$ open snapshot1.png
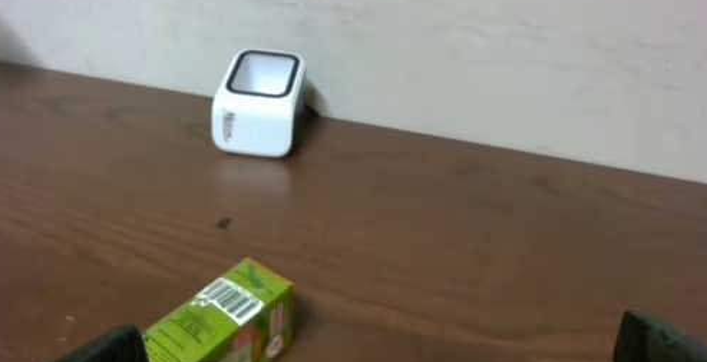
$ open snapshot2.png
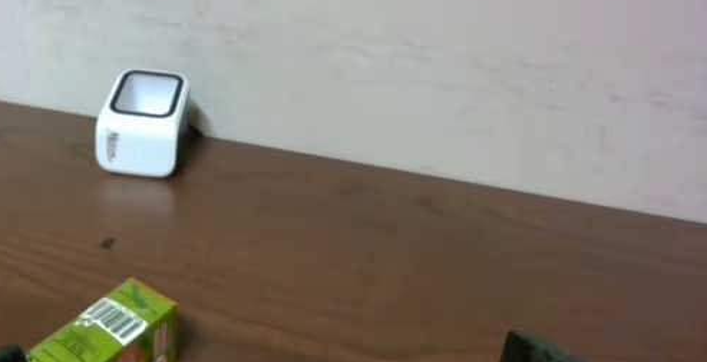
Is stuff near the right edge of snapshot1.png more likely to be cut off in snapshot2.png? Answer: No
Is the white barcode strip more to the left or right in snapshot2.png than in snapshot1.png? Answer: Left
